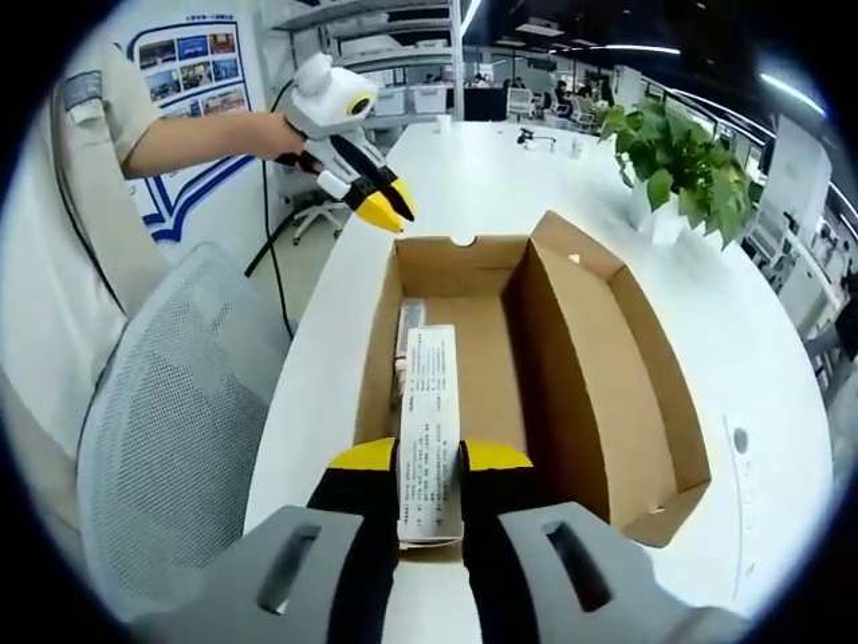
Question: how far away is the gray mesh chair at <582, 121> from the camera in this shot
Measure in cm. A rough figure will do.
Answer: 380 cm

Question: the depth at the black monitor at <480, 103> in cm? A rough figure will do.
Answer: 200 cm

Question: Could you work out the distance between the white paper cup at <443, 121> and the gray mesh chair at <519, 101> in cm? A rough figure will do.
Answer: 450 cm

